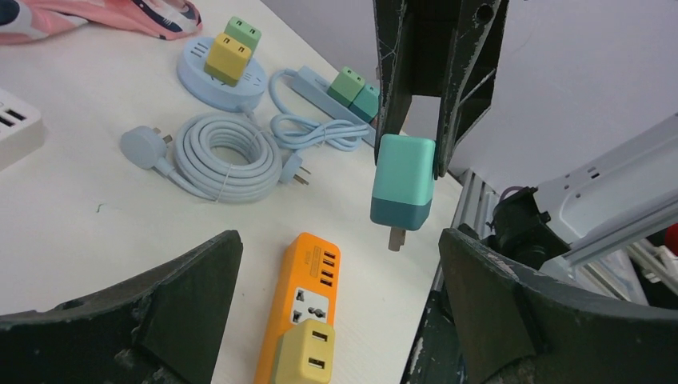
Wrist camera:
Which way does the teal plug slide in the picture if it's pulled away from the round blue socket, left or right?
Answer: right
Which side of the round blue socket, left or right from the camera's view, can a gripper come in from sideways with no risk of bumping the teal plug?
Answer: left
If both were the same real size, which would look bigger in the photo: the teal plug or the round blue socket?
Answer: the teal plug
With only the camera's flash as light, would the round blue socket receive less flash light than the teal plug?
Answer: yes
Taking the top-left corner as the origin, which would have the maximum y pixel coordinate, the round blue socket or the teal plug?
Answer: the teal plug
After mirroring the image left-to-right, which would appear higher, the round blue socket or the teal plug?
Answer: the round blue socket
